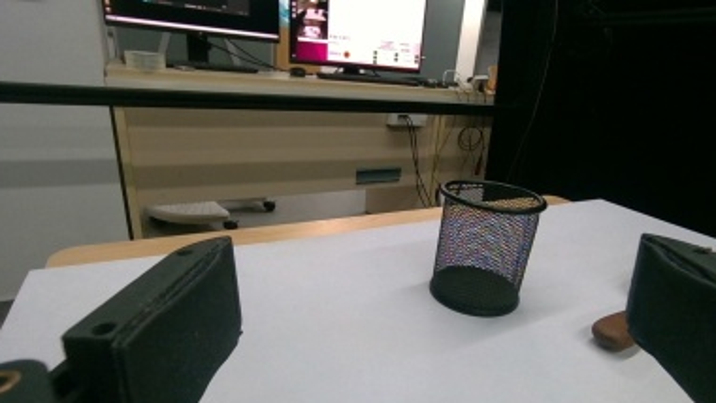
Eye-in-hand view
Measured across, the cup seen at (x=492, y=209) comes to 7.7 cm.
